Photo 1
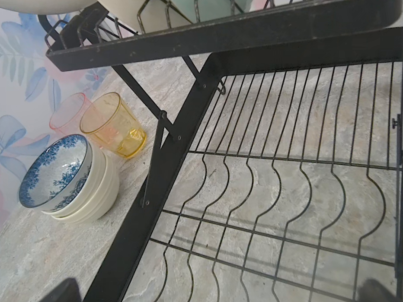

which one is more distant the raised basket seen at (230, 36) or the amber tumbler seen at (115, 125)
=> The amber tumbler
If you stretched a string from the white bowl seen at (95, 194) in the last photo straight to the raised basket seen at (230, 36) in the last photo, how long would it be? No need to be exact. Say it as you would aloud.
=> Thirteen inches
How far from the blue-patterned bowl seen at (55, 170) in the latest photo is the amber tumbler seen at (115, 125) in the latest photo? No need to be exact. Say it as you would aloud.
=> Four inches
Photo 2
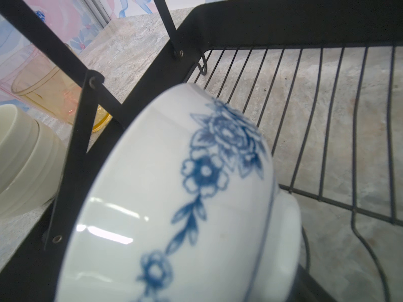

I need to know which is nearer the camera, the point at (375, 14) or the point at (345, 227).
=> The point at (345, 227)
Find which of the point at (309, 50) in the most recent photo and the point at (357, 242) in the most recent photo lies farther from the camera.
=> The point at (309, 50) in the most recent photo
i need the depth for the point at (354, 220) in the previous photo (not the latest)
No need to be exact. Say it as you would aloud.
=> Twelve inches
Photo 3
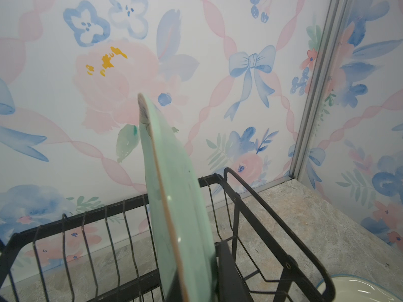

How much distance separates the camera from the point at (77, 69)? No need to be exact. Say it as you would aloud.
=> Twelve inches
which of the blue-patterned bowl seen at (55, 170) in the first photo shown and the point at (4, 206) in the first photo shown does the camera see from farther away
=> The point at (4, 206) in the first photo shown
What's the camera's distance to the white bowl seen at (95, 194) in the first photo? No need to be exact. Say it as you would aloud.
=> Seventeen inches
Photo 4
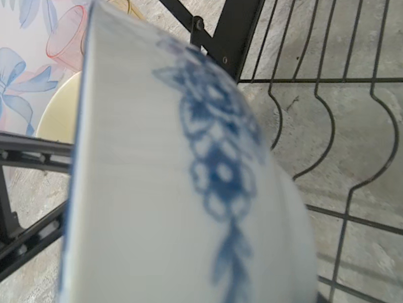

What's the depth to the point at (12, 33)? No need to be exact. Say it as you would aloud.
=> Twenty-two inches
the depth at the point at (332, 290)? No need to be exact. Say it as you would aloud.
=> Ten inches
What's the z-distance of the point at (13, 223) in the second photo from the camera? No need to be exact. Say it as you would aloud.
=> Nine inches
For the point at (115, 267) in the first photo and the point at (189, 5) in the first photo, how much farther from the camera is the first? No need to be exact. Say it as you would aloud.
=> Seven inches
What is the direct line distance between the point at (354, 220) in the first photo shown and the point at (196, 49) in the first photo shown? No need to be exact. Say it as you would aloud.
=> Ten inches
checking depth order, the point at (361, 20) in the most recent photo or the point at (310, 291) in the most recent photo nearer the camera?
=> The point at (310, 291) in the most recent photo
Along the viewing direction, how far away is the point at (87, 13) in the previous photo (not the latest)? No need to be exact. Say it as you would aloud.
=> Eleven inches
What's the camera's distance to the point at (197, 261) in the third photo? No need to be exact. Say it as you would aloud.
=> Three inches
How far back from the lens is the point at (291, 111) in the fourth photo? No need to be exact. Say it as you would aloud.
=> Twelve inches
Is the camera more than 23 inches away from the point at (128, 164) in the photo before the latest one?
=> No
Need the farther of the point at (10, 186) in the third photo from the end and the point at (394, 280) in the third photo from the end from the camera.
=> The point at (10, 186) in the third photo from the end
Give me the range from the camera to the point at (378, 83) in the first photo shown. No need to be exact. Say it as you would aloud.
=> Fourteen inches
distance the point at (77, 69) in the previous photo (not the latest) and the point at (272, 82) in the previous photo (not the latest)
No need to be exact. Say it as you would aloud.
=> Eighteen inches
